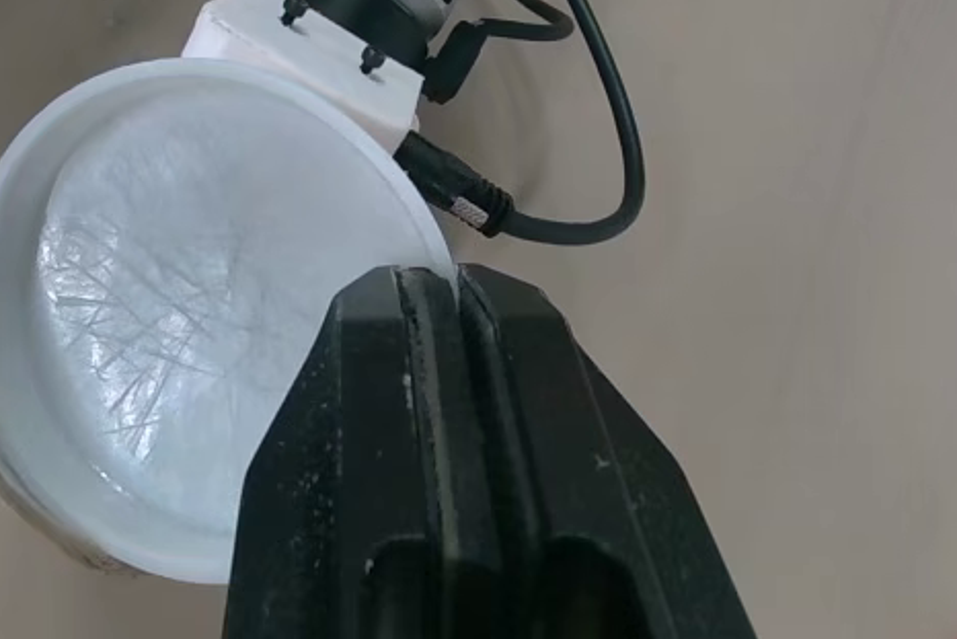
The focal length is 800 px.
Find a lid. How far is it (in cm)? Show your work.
Position in the image: (198, 296)
Opposite edges: (14, 502), (319, 96)
Span in pixels = sqrt((319 - 14)**2 + (502 - 96)**2) = 508 px
True span ~ 6.8 cm
Depth = focal length * true span / span in pixels = 800 * 6.8 / 508 = 10.7 cm
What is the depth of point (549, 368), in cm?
6.9
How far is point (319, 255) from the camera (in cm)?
11.0
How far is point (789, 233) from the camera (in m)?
0.355
